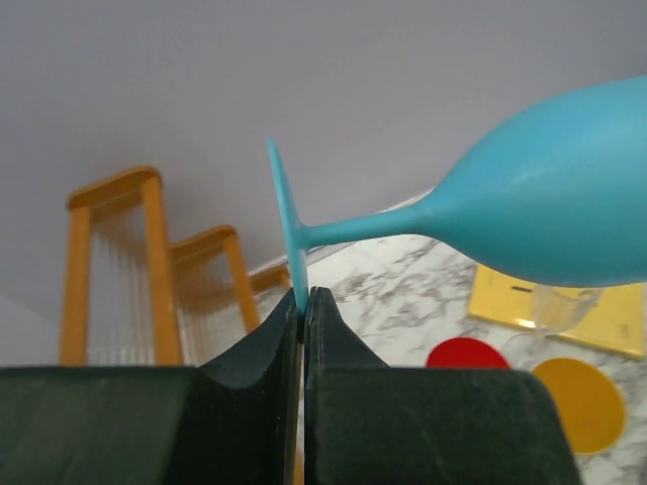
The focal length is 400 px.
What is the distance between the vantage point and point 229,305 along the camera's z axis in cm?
67.8

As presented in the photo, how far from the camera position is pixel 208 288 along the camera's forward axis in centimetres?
62.4

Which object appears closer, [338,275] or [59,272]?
[59,272]

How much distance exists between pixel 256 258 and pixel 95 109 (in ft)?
1.126

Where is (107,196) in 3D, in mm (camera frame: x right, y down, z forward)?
(-249, -58, 447)

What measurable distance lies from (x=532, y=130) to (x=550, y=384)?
0.348 m

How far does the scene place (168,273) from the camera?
0.364m

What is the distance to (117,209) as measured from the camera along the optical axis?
45.9 cm

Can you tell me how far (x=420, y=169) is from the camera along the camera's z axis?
703mm

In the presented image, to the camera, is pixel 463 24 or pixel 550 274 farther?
pixel 463 24

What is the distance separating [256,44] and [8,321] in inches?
19.08

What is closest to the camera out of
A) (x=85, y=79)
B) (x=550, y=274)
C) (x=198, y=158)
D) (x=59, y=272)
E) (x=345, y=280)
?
(x=550, y=274)

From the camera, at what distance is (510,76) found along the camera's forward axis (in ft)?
2.071

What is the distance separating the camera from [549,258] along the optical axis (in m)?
0.124

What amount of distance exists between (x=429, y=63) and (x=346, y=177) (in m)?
0.205

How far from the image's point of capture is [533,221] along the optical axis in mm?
121

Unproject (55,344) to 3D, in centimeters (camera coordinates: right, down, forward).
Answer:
(-41.1, 14.5, 59.2)

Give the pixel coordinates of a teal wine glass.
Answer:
[566, 207]
